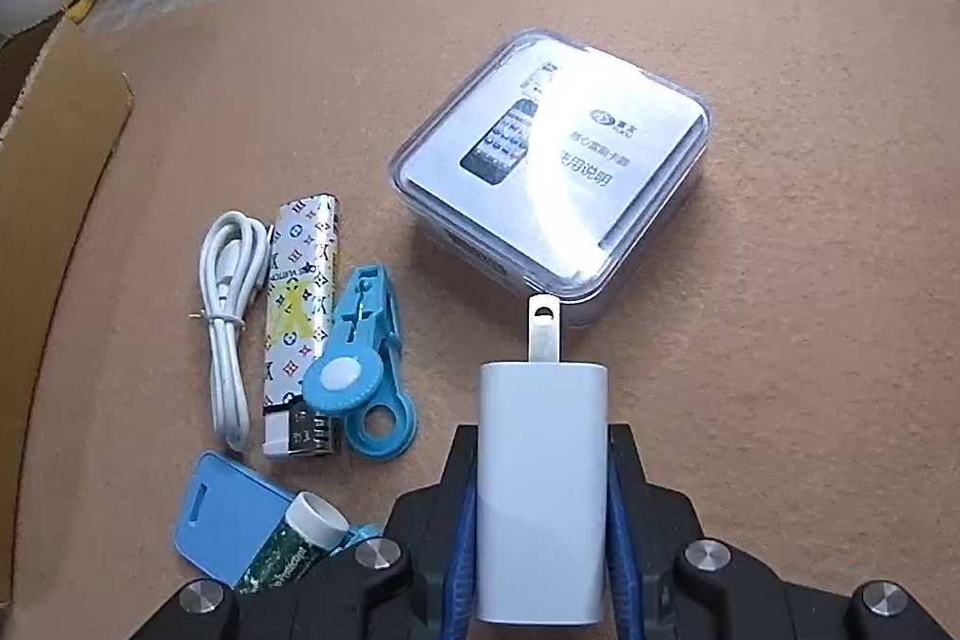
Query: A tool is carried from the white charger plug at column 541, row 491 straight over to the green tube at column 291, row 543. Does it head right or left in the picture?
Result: left
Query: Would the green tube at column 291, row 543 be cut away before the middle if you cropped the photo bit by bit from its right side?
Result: no
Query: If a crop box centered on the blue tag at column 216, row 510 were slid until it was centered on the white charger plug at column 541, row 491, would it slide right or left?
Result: right
